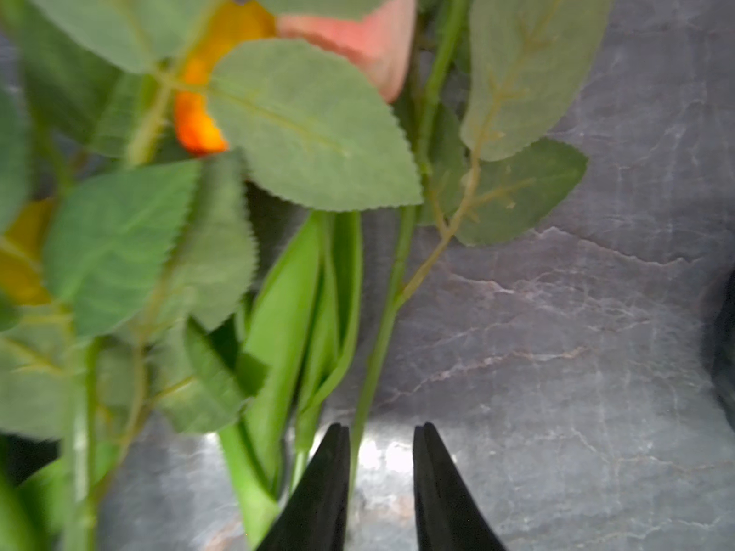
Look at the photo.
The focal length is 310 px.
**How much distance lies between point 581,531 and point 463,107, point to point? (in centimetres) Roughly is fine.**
16

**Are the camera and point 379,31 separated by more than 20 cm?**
No.

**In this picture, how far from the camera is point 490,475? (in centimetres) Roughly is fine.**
12

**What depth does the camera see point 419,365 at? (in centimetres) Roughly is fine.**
11

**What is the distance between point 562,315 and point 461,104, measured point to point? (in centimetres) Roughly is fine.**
8

